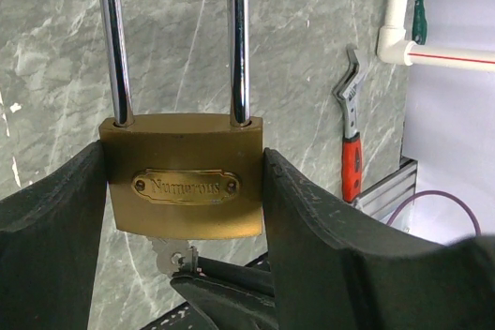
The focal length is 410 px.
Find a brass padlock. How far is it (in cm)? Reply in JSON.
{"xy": [182, 157], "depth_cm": 13.7}
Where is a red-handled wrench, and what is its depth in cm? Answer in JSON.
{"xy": [348, 88], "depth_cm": 52.8}
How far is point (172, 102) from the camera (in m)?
0.376
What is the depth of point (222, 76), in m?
0.408
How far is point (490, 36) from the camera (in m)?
0.600
